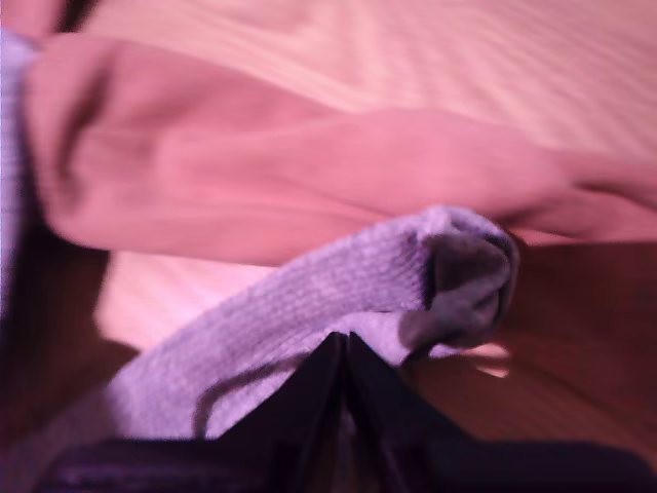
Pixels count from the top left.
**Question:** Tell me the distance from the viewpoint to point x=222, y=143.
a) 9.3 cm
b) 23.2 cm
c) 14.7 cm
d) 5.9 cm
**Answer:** c)

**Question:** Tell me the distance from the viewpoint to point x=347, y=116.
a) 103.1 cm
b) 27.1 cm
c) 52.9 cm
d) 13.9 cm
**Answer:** d)

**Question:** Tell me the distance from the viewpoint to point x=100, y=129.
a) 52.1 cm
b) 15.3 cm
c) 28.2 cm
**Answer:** b)

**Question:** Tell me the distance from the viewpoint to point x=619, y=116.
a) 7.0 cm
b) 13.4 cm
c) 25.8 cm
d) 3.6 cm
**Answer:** b)

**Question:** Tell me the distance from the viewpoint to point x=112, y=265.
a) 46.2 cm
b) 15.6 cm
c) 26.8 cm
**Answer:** b)

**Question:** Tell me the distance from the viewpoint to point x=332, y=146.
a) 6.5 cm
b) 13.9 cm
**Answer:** b)

